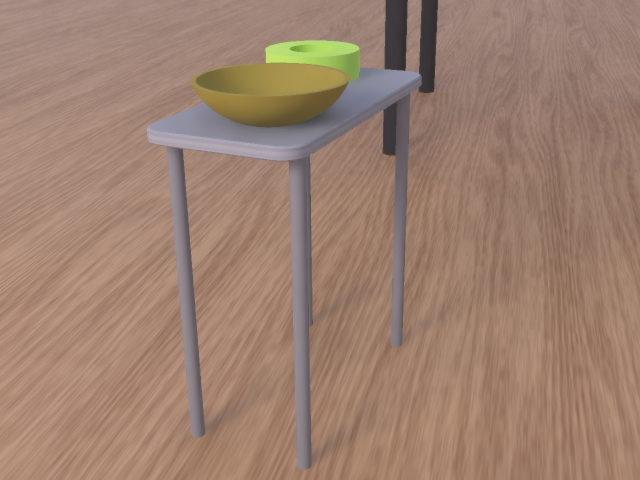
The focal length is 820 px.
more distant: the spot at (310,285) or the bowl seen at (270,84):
the spot at (310,285)
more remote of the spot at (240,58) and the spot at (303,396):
the spot at (240,58)
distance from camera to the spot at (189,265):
495 mm
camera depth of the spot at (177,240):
487 mm
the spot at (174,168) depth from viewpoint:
469 mm
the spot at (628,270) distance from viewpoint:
771 mm
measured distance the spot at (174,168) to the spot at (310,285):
223 mm
